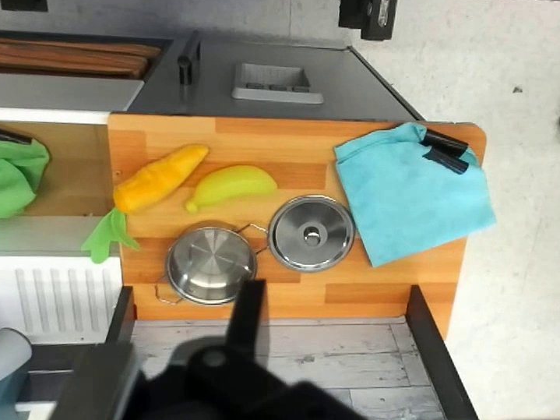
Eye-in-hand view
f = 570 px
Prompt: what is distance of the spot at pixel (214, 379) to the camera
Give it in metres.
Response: 0.107 metres

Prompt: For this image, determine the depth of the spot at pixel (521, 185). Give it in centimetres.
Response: 118.8 centimetres

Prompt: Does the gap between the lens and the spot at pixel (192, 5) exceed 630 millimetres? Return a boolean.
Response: True

